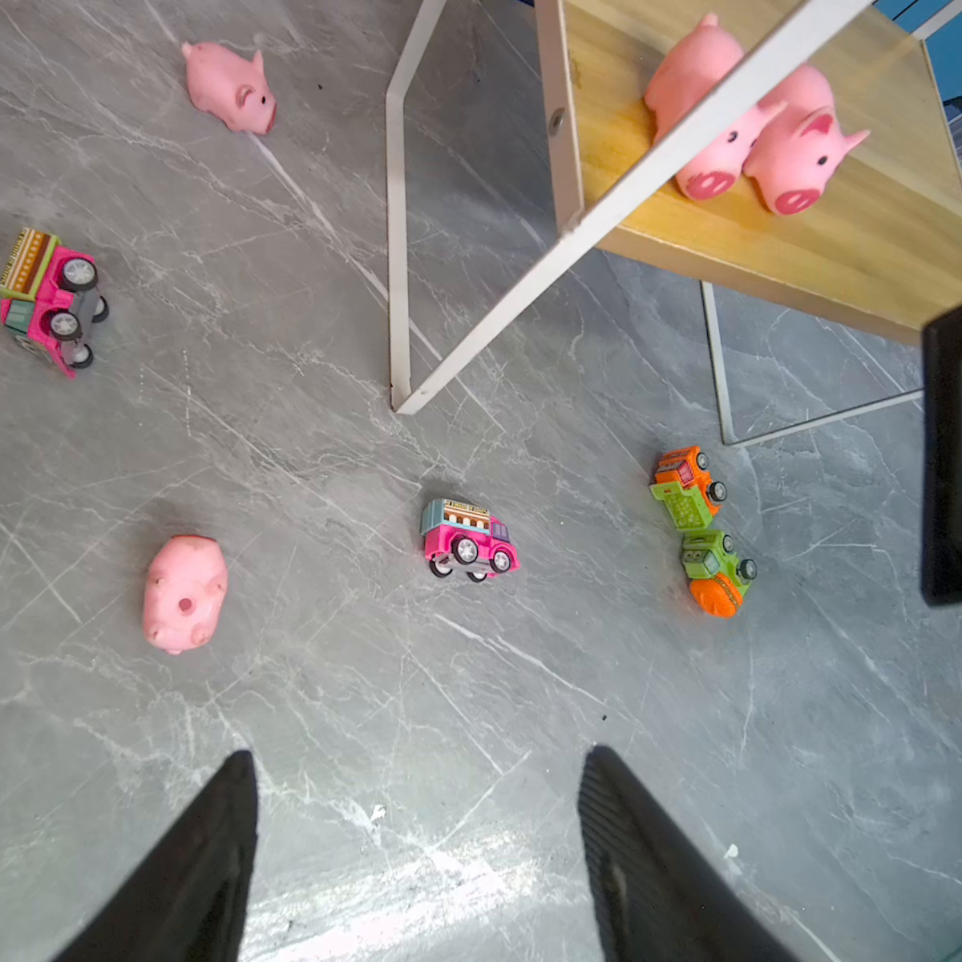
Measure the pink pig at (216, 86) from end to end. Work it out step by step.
Physical span ≈ 4.2 cm
Edge pixels: (187, 83), (271, 92)
Span in the image = √((271 − 187)² + (92 − 83)²) = 84 px
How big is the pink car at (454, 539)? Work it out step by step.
Physical span ≈ 4.8 cm
Edge pixels: (423, 535), (514, 547)
Span in the image = √((514 − 423)² + (547 − 535)²) = 92 px
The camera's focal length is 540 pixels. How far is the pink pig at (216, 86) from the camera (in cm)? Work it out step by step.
Depth = focal length × physical span ÷ span in the image = 540 × 4.2 ÷ 84 = 27.0 cm
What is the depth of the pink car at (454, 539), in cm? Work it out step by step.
Depth = focal length × physical span ÷ span in the image = 540 × 4.8 ÷ 92 = 28.2 cm
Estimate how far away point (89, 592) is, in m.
0.228
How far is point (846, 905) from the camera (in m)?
0.381
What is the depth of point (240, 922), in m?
0.083
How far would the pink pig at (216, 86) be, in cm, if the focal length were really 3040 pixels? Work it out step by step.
Depth = focal length × physical span ÷ span in the image = 3040 × 4.2 ÷ 84 = 152.0 cm
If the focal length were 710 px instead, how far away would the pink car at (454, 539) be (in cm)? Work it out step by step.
Depth = focal length × physical span ÷ span in the image = 710 × 4.8 ÷ 92 = 37.0 cm
